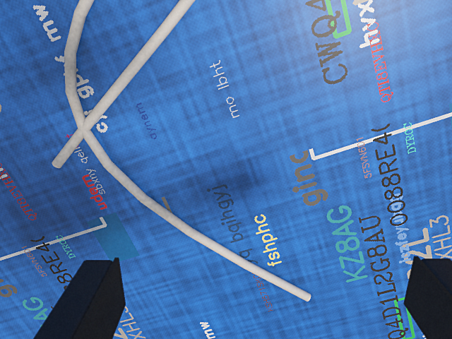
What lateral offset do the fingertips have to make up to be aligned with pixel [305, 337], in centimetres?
Just about 5.1 centimetres to the right.
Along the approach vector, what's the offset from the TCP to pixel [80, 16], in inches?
4.3 inches or so.
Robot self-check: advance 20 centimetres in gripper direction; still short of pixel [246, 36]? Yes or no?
no
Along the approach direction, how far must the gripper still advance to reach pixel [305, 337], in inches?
Approximately 4.9 inches.
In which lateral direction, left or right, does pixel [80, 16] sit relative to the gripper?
From what I can see, left.
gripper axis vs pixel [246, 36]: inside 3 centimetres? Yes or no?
no
